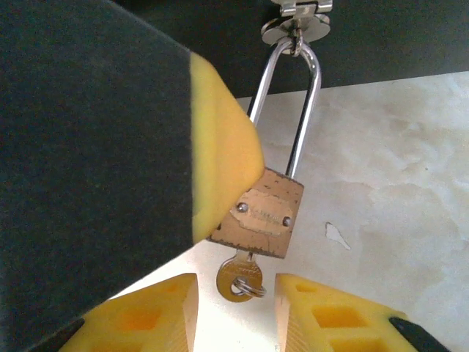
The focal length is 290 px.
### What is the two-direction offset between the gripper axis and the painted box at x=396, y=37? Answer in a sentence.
Move the gripper 6.7 centimetres to the right and 7.4 centimetres up.

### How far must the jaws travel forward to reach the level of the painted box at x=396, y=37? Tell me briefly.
Something like 6.4 centimetres.

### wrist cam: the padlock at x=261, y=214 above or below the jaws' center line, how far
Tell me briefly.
2.5 centimetres up relative to the gripper axis.

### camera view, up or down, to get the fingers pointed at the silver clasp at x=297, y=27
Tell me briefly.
Up, toward the silver clasp at x=297, y=27.

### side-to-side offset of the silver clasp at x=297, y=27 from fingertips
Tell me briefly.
Should be 2.0 centimetres to the right.

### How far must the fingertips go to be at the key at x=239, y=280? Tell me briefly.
0.4 centimetres in a straight line.

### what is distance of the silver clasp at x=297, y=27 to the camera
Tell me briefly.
Looks like 9.4 centimetres.

